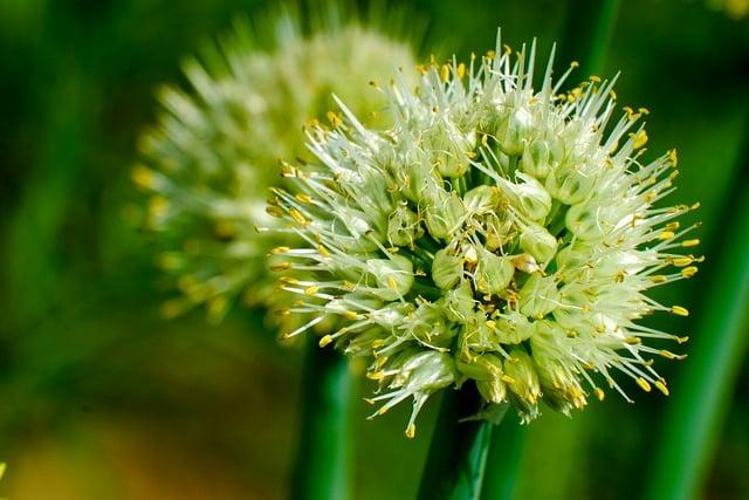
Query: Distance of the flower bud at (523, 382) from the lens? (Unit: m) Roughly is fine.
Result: approx. 0.18 m
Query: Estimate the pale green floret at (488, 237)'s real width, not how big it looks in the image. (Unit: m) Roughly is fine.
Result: approx. 0.05 m
